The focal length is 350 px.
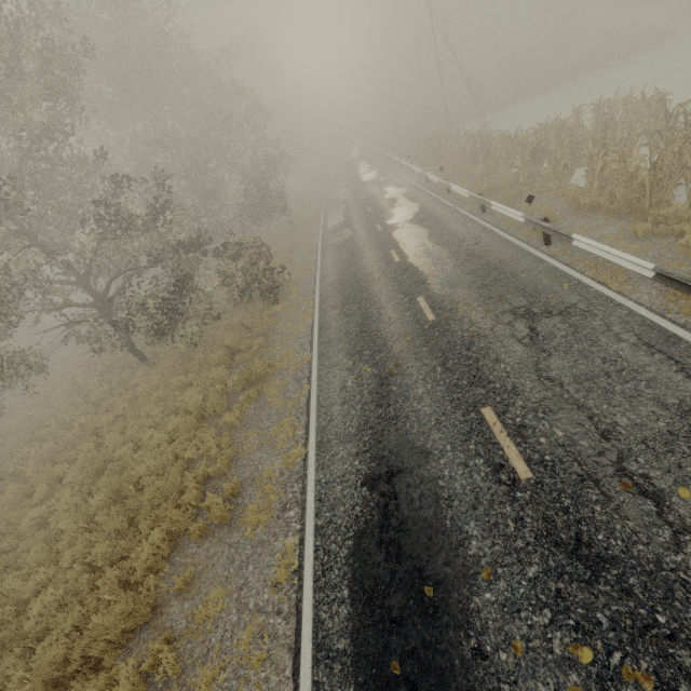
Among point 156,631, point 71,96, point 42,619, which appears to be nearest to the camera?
point 156,631

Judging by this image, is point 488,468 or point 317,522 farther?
point 317,522

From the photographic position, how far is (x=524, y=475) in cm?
512

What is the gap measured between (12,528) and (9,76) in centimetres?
1298

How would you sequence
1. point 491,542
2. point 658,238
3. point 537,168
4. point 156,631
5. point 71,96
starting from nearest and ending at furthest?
point 491,542 < point 156,631 < point 658,238 < point 71,96 < point 537,168

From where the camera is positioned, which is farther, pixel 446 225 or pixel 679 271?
pixel 446 225

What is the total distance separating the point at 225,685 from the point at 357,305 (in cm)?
981

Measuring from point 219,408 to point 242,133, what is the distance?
21.1 m

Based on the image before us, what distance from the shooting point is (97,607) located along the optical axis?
6840mm

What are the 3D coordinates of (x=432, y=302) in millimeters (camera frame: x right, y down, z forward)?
(2547, -1250, 10125)

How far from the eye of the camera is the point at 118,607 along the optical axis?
5719 millimetres

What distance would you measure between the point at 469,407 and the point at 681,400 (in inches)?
119

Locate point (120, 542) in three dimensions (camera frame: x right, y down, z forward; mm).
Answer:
(-4810, 4211, 7383)

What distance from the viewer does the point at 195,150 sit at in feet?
77.6

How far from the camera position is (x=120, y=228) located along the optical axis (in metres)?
11.8

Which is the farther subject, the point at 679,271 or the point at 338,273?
the point at 338,273

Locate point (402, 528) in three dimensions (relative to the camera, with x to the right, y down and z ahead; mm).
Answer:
(867, 2799, 5285)

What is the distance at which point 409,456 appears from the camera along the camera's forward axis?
625 cm

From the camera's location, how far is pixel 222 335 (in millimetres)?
15805

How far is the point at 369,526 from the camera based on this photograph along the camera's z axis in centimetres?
554
